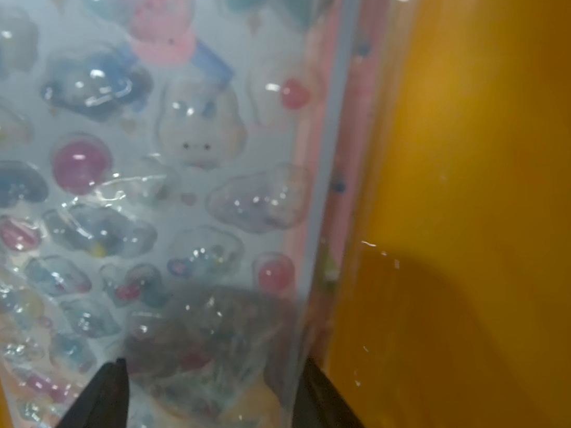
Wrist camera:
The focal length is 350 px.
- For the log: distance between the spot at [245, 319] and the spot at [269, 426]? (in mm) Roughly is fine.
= 35
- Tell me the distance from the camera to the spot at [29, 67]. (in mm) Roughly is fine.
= 54
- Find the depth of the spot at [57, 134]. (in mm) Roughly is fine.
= 63
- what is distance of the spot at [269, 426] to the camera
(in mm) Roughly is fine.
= 106
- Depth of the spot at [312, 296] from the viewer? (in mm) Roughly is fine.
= 89
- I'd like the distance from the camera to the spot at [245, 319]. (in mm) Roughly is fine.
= 90
